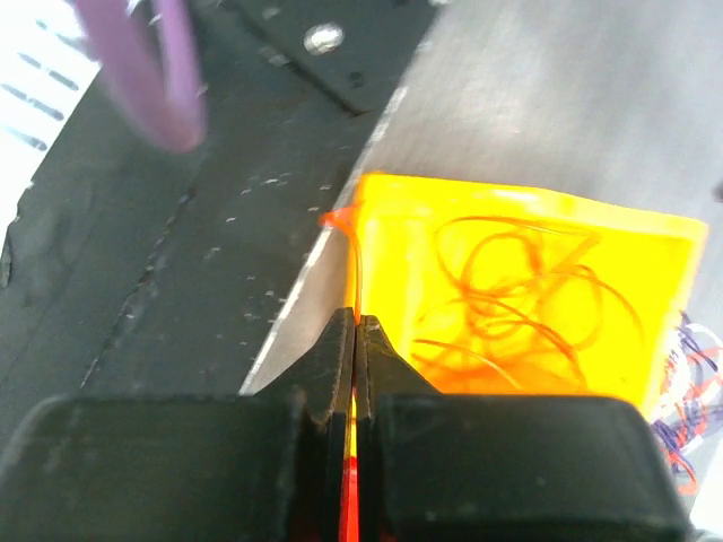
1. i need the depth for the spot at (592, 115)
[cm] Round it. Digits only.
28
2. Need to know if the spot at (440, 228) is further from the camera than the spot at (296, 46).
Yep.
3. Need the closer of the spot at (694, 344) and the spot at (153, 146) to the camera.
spot at (153, 146)
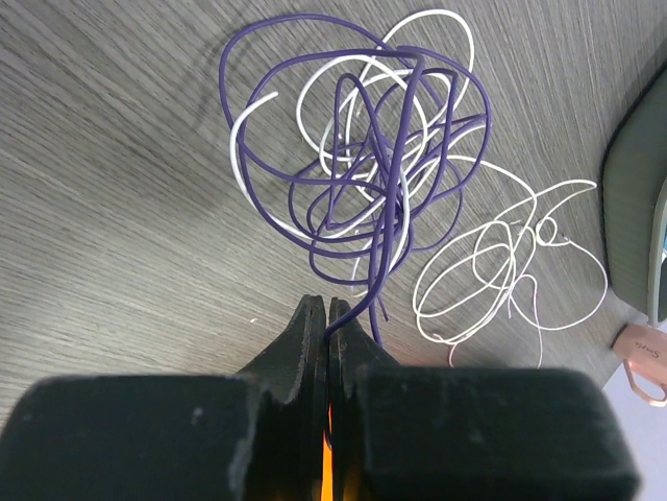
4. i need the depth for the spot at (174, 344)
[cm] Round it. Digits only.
19
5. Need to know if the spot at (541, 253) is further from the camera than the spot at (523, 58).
Yep.
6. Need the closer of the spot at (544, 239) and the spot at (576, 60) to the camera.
spot at (576, 60)
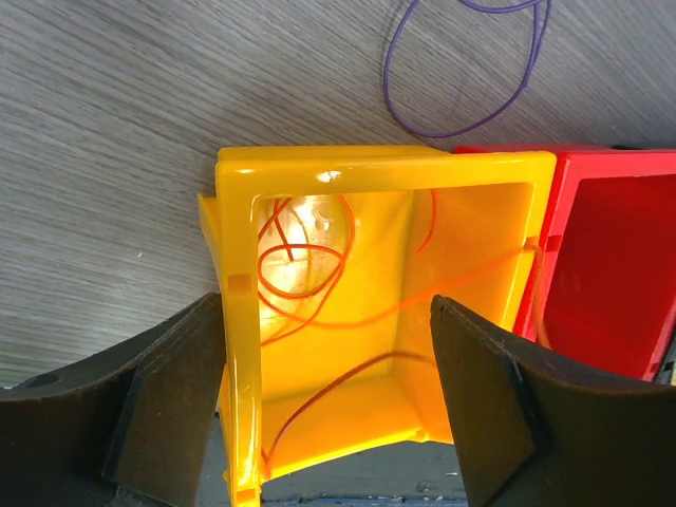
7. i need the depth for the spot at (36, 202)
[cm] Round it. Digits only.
16
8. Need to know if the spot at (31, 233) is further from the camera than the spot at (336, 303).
Nope.
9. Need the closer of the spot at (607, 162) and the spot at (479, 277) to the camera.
spot at (607, 162)
